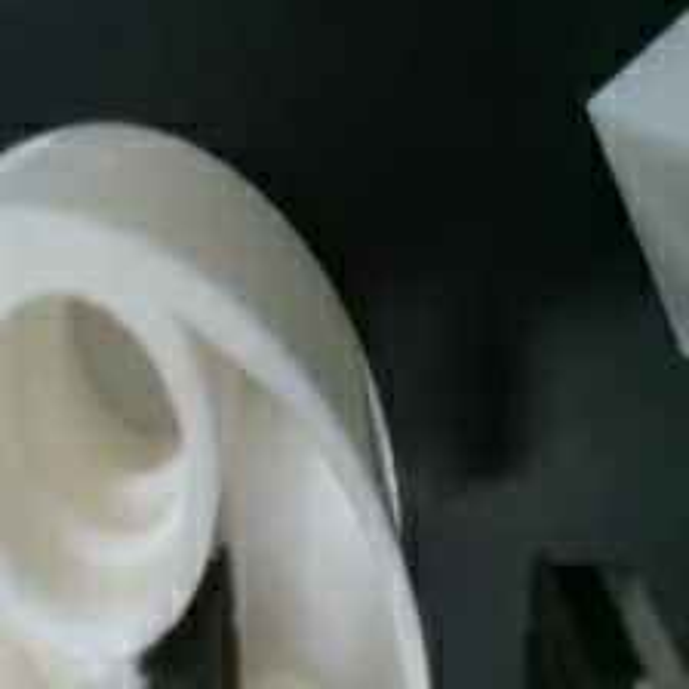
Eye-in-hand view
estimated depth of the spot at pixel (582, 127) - 8.4 cm
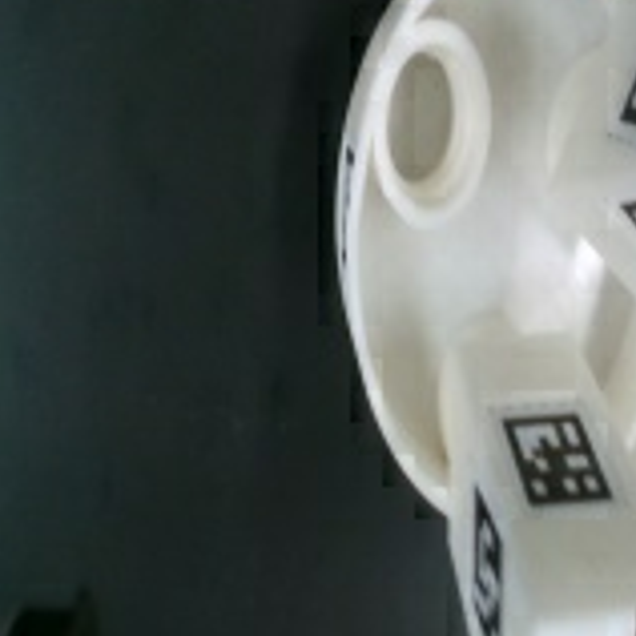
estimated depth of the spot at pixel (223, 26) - 19.9 cm
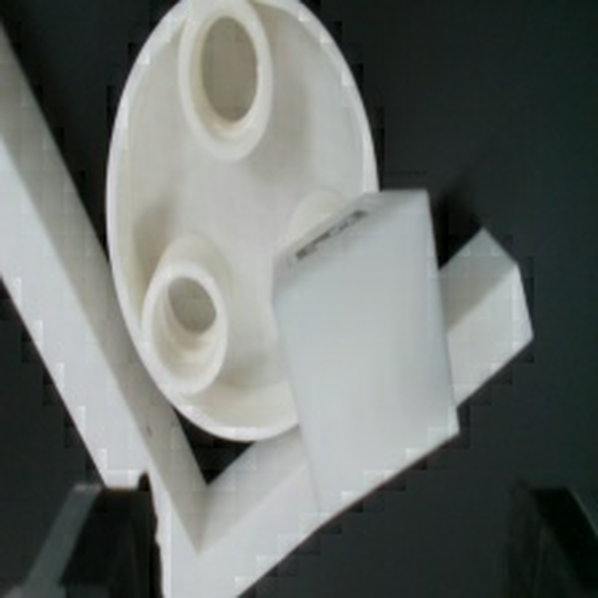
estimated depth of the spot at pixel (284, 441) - 19.7 cm
